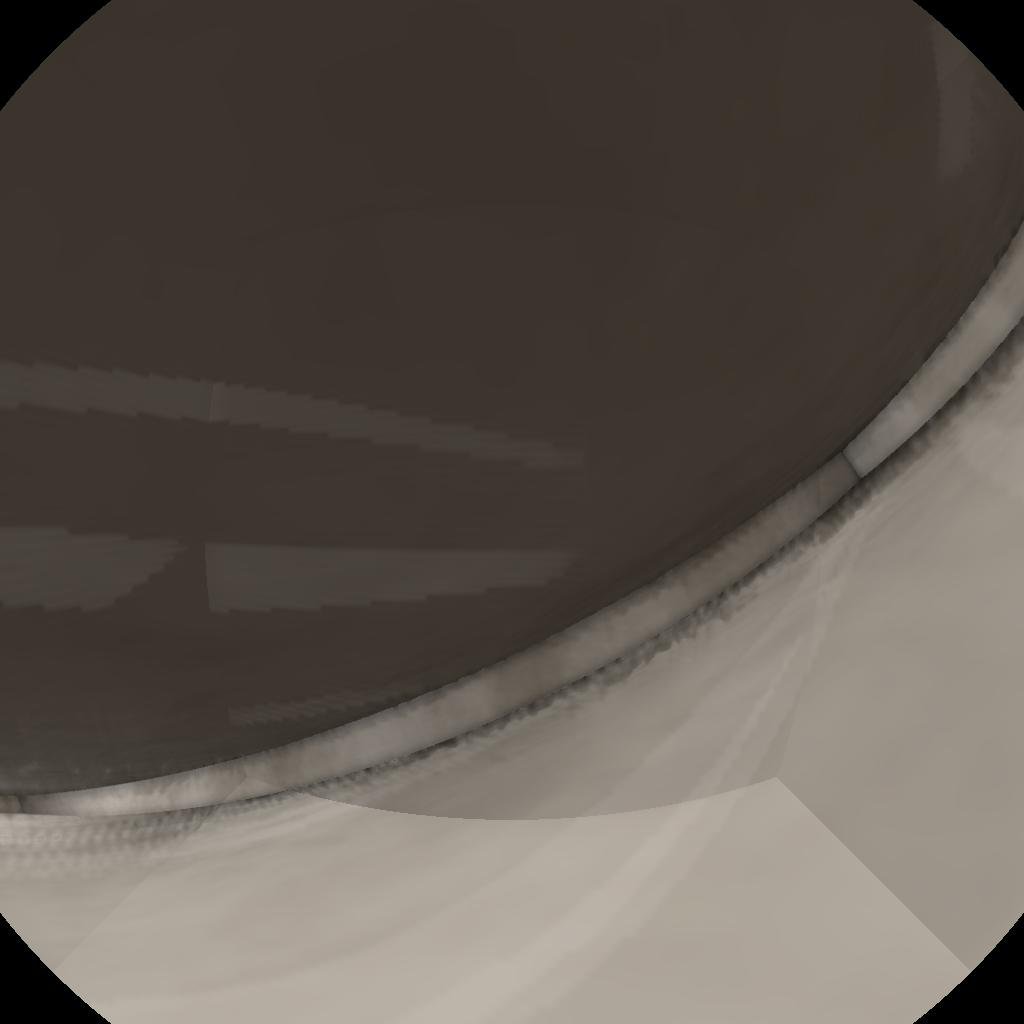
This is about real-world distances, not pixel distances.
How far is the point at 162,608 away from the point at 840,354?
1.604 ft

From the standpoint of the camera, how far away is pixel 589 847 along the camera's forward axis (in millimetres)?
104

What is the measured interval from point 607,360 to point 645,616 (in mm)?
1082

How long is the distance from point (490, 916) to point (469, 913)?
0.035 ft

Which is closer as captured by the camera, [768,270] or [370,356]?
[370,356]

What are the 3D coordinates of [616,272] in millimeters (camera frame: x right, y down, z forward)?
(30, -68, 94)

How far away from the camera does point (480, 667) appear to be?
974mm

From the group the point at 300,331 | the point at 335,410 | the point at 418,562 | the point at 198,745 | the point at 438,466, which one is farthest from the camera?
the point at 198,745

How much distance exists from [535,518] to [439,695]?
98.4 centimetres

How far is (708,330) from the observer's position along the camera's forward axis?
0.448ft

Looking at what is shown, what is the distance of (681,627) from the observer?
824 mm

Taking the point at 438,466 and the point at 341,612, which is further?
the point at 341,612

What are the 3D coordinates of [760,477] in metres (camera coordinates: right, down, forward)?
(0.393, -0.055, 0.533)

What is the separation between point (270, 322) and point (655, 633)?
117.0cm

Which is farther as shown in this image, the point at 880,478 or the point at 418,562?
the point at 880,478

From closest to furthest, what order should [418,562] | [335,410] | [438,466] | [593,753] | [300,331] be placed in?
[300,331]
[335,410]
[438,466]
[418,562]
[593,753]

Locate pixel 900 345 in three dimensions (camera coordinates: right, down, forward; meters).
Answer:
(0.567, -0.243, 0.331)

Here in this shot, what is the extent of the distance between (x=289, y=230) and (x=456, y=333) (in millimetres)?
50

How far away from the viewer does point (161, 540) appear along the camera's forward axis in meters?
0.093

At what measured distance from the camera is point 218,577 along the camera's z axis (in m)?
0.126

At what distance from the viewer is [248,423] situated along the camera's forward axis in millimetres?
81

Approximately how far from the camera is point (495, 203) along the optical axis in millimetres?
64

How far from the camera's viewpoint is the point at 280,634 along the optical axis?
202 millimetres
